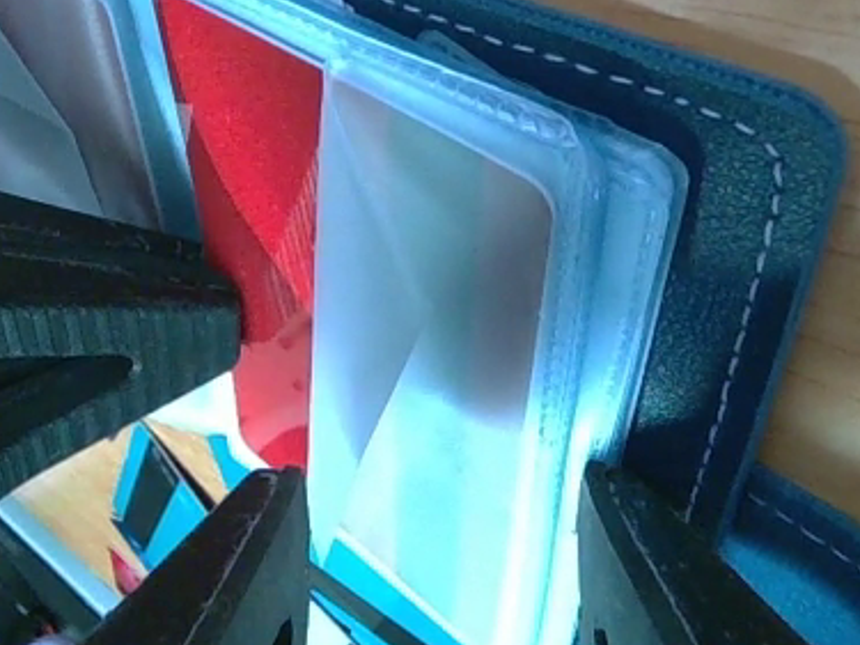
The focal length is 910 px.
Does the red card at pixel 251,92 lie on the left-hand or right-hand side of the gripper? left
Camera-to-red card at pixel 251,92 range, in m? 0.098
Looking at this wrist-camera photo, should the end effector go up or down to be pointed right at the red card at pixel 251,92? up
